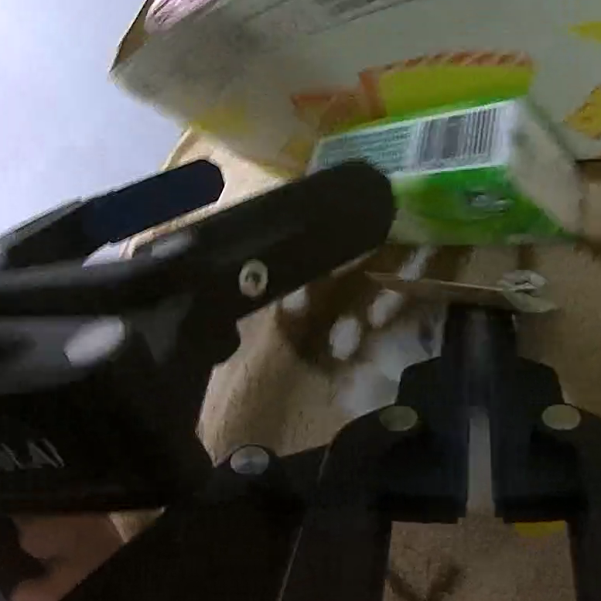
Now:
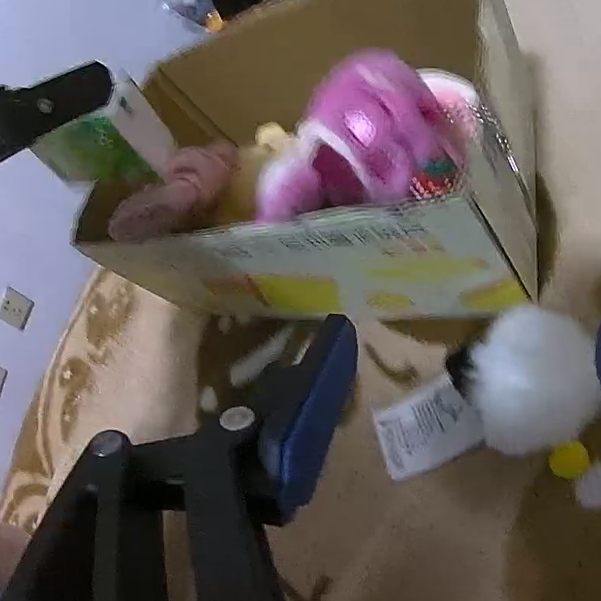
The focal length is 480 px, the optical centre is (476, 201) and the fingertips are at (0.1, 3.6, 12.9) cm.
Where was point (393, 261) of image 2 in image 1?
out of view
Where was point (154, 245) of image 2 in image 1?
[212, 17]
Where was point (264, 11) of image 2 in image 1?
out of view
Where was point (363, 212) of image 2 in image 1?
out of view
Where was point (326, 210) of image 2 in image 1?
out of view
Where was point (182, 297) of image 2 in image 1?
[256, 143]
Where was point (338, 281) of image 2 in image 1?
[536, 61]
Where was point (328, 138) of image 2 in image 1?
out of view
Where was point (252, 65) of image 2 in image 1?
out of view
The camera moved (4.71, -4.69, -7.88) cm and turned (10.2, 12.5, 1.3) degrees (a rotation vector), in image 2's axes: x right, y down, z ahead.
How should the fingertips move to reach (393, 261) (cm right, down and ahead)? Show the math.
In image 1: out of view, so can't triangulate
Depth ~ 17.3 cm
Right of the camera = (x - centre x) * depth / focal length = (393 - 476) * 17.3 / 480 = -3.0 cm
Down from the camera = (y - centre y) * depth / focal length = (261 - 201) * 17.3 / 480 = 2.2 cm
Offset = (right, down, depth) - fingertips = (-3.0, 2.2, 17.3) - (0.1, 3.6, 12.9) = (-3.1, -1.4, 4.4) cm
Would the fingertips close on that exact spot? no
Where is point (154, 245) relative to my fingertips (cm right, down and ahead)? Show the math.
In image 1: (212, 17)
Lens distortion: too large to triangulate
Depth ~ 17.3 cm
Right of the camera ~ -14.0 cm
Down from the camera ~ 1.9 cm
Offset = (right, down, depth) - fingertips = (-14.0, 1.9, 17.3) - (0.1, 3.6, 12.9) = (-14.1, -1.7, 4.4) cm
Would the fingertips close on that exact spot? no
